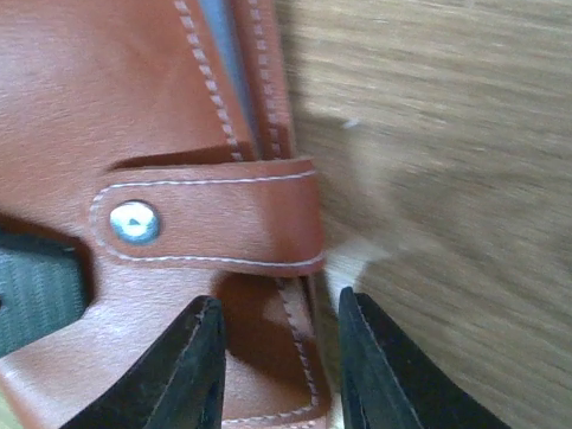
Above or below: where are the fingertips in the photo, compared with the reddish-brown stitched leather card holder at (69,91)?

In the photo, the fingertips are below the reddish-brown stitched leather card holder at (69,91).

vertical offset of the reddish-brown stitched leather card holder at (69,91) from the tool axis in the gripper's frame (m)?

I'd say 0.046 m up.

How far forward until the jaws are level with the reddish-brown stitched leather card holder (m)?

0.011 m from the fingertips.

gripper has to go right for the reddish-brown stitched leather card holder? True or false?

false

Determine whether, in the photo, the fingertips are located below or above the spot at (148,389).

The fingertips appear above the spot at (148,389) in the photo.

